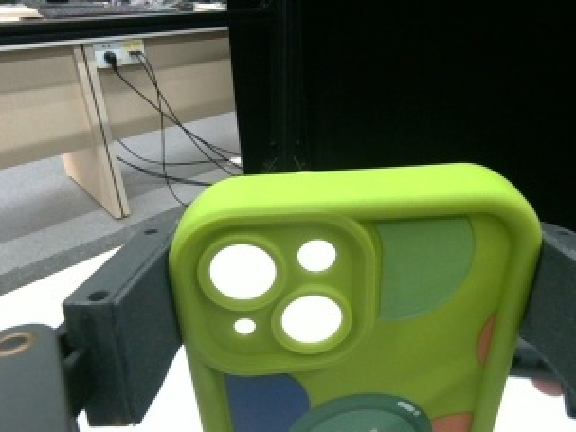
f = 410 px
Q: Check whether pixel (558, 406) lies at a greater depth than pixel (491, 71).
A. Yes
B. No
A: B
Q: Does the gap between the lens and pixel (408, 393) exceed 20 centimetres?
A. No
B. Yes
A: A
Q: Looking at this photo, is pixel (427, 19) or pixel (290, 10) farther from where the picture was taken?
A. pixel (427, 19)
B. pixel (290, 10)
A: B
Q: Of pixel (448, 116) and pixel (366, 353), is the latter farther from the camera?
A. No
B. Yes
A: A
Q: How far do you reckon pixel (290, 10) is from pixel (491, 71)?
A. 30.4 centimetres
B. 61.5 centimetres
A: B
Q: Give the 3D distance separating pixel (366, 353) and pixel (558, 406).
A. 27.4 centimetres
B. 47.7 centimetres
A: A
